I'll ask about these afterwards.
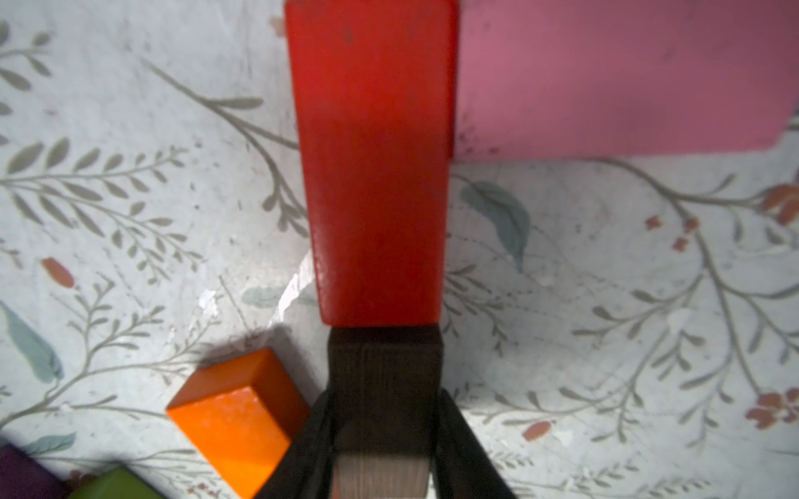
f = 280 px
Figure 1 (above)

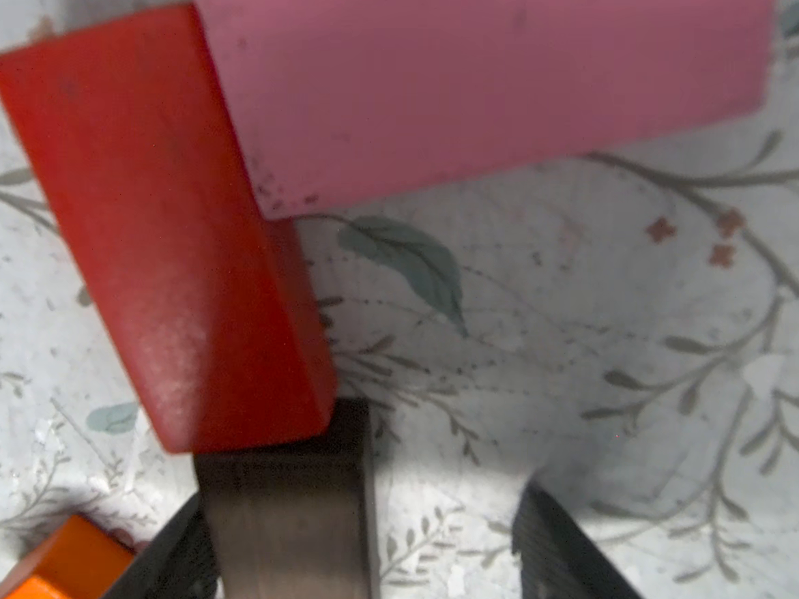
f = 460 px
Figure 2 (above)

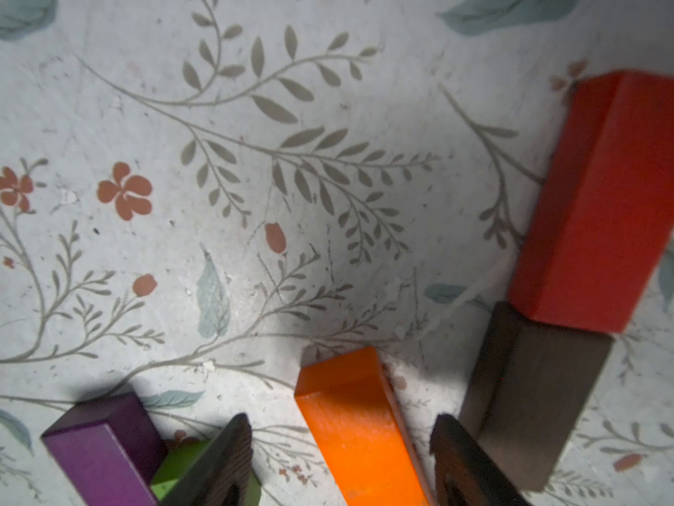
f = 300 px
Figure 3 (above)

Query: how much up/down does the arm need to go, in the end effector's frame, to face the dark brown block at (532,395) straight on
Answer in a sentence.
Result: Seen from the wrist camera, the dark brown block at (532,395) sits off the gripper axis vertically, at 0.011 m up.
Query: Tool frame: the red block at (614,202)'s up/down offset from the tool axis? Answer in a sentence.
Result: The tool-frame vertical offset from the gripper line to the red block at (614,202) comes out to 0.066 m up.
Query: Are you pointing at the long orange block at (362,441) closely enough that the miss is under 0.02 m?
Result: yes
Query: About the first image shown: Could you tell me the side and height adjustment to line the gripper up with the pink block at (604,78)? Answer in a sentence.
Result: The gripper is lined up with the pink block at (604,78) once it moves 0.037 m right and 0.090 m up.
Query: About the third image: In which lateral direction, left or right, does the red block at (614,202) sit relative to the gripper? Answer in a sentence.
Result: To grasp the red block at (614,202), the jaws have to slide right.
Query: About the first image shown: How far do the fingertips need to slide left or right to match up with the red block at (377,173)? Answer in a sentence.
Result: Seen from the wrist camera, the red block at (377,173) is offset from the fingertips by 0.003 m left.
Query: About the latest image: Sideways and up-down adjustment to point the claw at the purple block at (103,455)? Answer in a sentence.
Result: Lining up the fingers on the purple block at (103,455) means moving them 0.088 m left and 0.018 m down.
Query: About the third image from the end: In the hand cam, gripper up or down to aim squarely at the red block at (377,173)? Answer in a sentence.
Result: Pointing the TCP at the red block at (377,173) means moving it in the image up.
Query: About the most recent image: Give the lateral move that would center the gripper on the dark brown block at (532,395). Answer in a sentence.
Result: The left/right displacement of the dark brown block at (532,395) relative to the tool tip is 0.057 m right.
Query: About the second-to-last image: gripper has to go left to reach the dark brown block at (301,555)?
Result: yes
